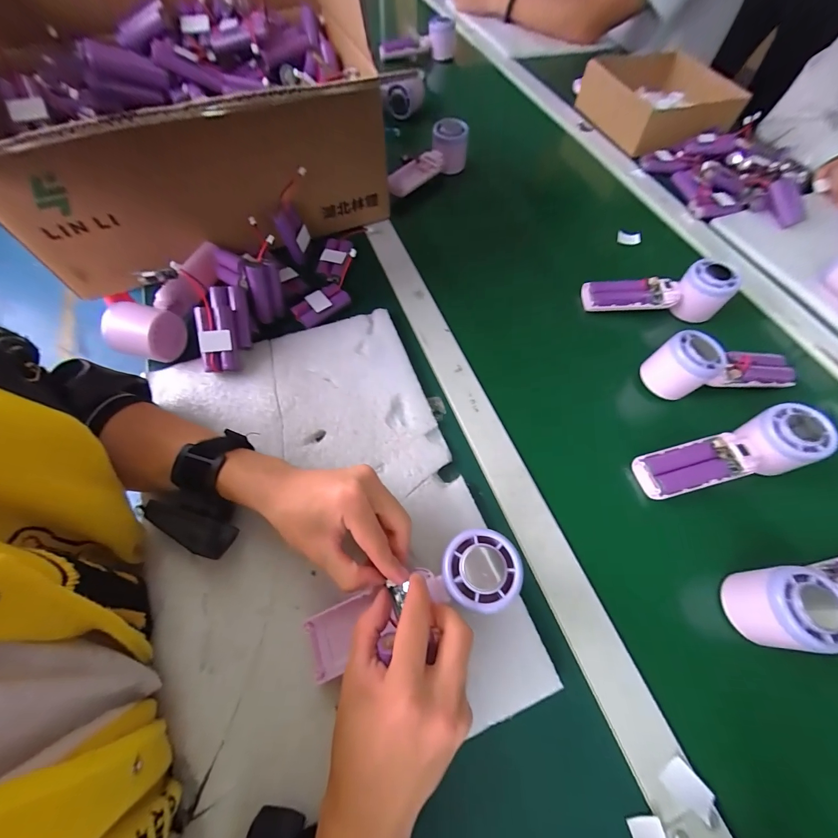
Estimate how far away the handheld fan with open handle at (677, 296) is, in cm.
44.4
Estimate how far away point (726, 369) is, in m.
0.37
